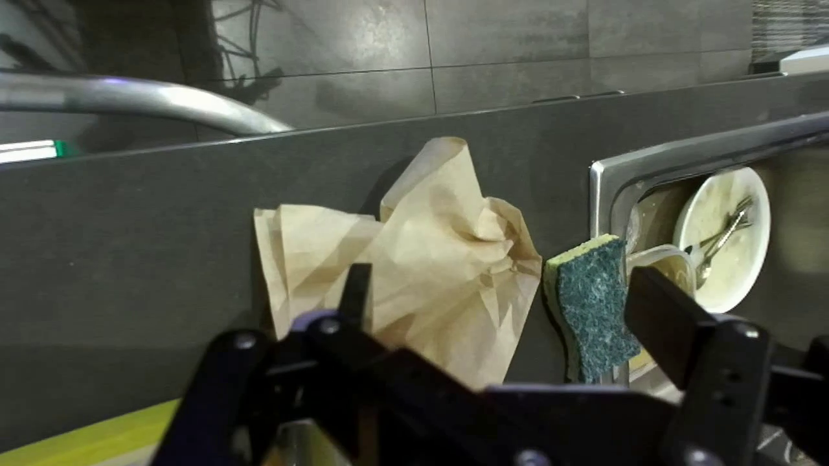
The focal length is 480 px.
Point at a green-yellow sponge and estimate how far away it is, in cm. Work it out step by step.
Position in the image: (585, 288)
Edge pixels: (580, 244), (600, 374)
Size in pixels = √((600 − 580)² + (374 − 244)²) = 132 px
Physical size ≈ 10.9 cm
Depth = focal length × physical size ÷ size in pixels = 480 × 10.9 ÷ 132 = 39.6 cm
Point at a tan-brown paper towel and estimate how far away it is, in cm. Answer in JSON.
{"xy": [447, 248], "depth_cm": 25.2}
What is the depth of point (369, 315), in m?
0.137
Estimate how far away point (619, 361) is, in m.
0.398
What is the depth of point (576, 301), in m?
0.368
